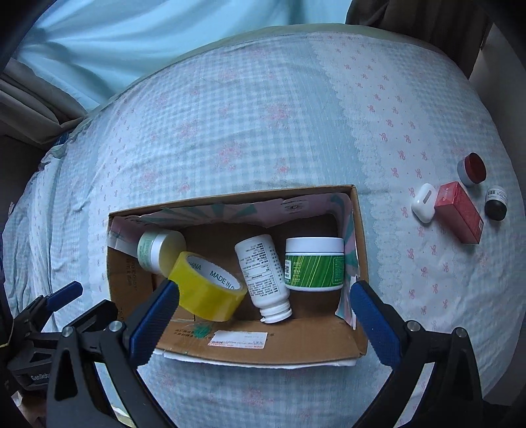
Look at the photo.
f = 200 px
I'm curious how wide the green-labelled jar is.
6.5 cm
Please tell me the depth of the green-labelled jar as seen from the camera.
19.6 cm
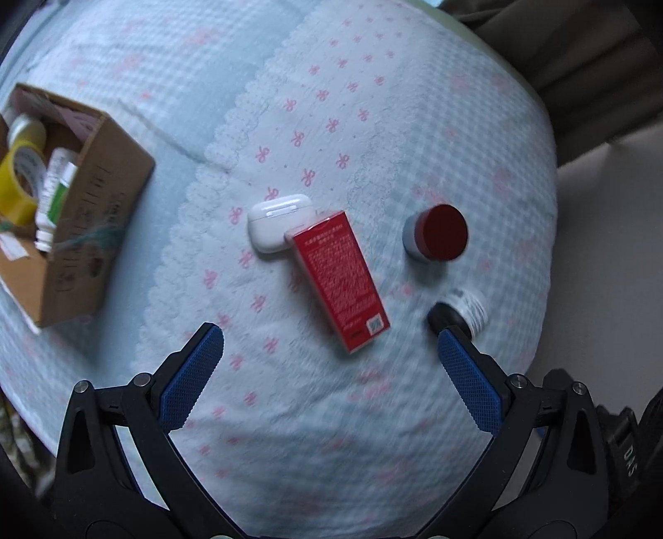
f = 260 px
I'm curious how wide the red carton is.
4.0 cm
Please tell me the depth of the red lid as seen from the camera.
21.1 cm
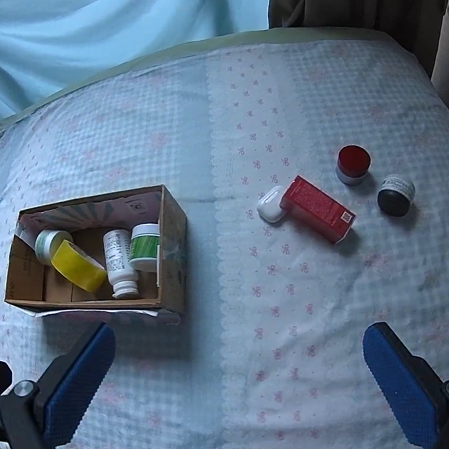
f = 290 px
Please tell me the depth of the red carton as seen from the camera.
39.4 cm
